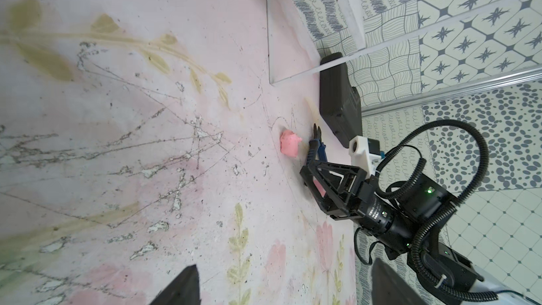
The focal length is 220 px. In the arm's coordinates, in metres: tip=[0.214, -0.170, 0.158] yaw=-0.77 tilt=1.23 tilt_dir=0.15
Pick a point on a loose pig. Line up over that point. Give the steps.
Loose pig: at (290, 142)
Spot straight below the gripper: (115, 265)
Offset right in the picture ≈ 0.214 m
Offset up in the picture ≈ 0.169 m
Picture right, in the arm's axes = (cos(yaw), sin(yaw)) = (cos(-0.77), sin(-0.77)) = (0.718, -0.696)
Picture up, in the arm's axes = (-sin(yaw), cos(yaw)) = (0.696, 0.718)
Move = offset right × picture right + offset up × picture up = 0.214 × (0.718, -0.696) + 0.169 × (0.696, 0.718) = (0.271, -0.028) m
Target = tip + move = (0.214, -0.170) + (0.271, -0.028) = (0.485, -0.198) m
Length of the move = √(0.271² + (-0.028)²) = 0.272 m
Lined up to begin with (within 0.02 m)? 0.272 ≥ 0.02, so no
